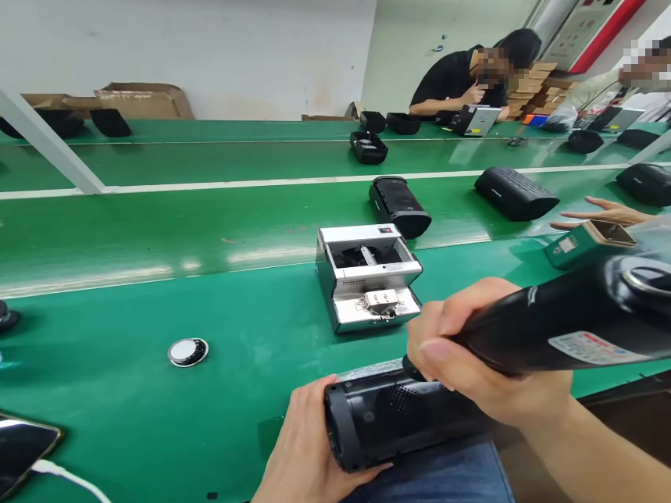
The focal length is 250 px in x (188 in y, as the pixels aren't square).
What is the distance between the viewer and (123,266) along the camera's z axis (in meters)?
0.486

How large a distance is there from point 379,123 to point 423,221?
1.074 metres

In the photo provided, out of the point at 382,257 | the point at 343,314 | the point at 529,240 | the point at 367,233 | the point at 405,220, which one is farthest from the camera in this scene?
the point at 529,240

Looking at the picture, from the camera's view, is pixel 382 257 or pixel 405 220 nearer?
pixel 382 257

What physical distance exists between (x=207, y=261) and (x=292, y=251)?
0.173 metres

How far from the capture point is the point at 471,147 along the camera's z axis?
1335 millimetres

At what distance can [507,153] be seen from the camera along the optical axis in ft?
5.476

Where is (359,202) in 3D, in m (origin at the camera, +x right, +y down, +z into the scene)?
(0.069, -0.189, 0.732)

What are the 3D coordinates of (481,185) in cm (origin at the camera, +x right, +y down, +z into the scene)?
(46.3, -27.5, 79.7)

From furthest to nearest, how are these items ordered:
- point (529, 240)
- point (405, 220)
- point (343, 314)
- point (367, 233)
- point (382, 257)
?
point (529, 240), point (405, 220), point (382, 257), point (367, 233), point (343, 314)

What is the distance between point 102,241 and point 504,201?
1.017 meters

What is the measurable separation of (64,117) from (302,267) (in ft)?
4.330

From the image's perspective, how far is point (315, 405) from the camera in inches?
10.33

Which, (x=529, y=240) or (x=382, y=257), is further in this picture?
(x=529, y=240)

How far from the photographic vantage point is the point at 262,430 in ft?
0.956

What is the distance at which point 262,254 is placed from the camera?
518 millimetres

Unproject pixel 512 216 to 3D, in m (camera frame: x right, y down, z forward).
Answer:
(0.503, -0.129, 0.707)

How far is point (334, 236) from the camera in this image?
1.231 feet

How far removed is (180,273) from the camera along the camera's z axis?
467 millimetres

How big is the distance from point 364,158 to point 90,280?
34.98 inches

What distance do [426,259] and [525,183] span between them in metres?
0.445

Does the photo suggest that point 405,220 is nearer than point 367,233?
No

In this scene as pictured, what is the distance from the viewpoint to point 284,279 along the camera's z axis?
469 millimetres
